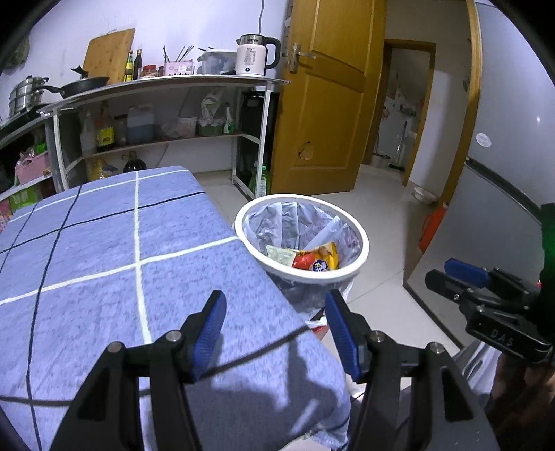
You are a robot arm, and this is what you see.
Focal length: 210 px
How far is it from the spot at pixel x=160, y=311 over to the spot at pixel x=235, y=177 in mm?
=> 1346 millimeters
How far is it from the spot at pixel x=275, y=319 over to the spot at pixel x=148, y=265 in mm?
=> 162 millimeters
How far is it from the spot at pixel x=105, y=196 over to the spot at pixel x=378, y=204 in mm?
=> 1704 millimeters
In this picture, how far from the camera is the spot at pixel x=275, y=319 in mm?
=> 194 millimeters
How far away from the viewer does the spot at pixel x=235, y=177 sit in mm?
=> 1422 millimeters
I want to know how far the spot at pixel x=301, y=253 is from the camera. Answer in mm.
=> 436 millimeters
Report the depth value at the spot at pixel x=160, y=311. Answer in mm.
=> 179 millimeters
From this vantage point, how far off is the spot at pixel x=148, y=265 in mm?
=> 224 millimeters
